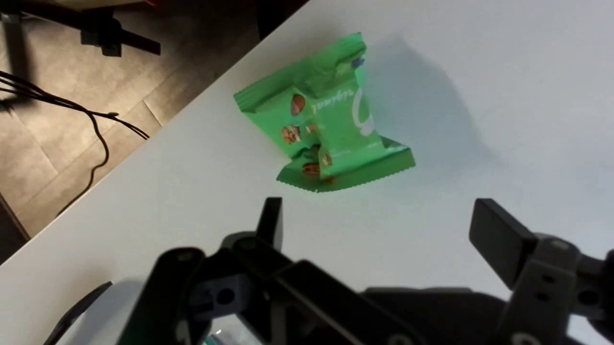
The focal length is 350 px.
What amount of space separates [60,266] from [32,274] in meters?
0.03

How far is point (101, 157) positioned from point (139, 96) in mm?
287

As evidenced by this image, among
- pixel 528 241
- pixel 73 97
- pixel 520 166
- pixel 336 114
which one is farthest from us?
pixel 73 97

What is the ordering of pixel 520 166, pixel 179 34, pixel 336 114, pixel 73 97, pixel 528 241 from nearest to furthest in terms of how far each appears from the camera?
pixel 528 241 → pixel 336 114 → pixel 520 166 → pixel 179 34 → pixel 73 97

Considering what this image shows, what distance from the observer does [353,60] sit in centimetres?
21.4

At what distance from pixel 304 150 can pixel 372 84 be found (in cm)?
6.4

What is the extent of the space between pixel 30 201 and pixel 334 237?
64.10 inches

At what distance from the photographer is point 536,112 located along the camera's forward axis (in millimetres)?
222

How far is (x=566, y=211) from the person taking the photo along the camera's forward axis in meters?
0.23

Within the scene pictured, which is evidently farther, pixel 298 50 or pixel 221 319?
pixel 221 319

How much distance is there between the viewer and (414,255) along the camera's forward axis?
249 millimetres

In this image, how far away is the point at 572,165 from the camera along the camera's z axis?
223 mm

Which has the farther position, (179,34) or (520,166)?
(179,34)

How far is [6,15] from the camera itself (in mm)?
313

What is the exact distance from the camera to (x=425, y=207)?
0.24 metres

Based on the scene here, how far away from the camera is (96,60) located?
4.155ft

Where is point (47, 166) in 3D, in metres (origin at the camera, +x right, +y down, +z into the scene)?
(-1.028, -0.030, 1.380)

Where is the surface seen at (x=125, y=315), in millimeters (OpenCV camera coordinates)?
(-158, 121, 302)

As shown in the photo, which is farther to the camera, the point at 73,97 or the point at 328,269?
the point at 73,97

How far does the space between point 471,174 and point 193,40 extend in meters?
1.17

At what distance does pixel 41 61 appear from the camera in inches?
51.45

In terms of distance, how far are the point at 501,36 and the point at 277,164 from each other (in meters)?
0.17

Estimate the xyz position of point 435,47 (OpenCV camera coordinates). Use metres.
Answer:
(0.081, -0.082, 0.227)
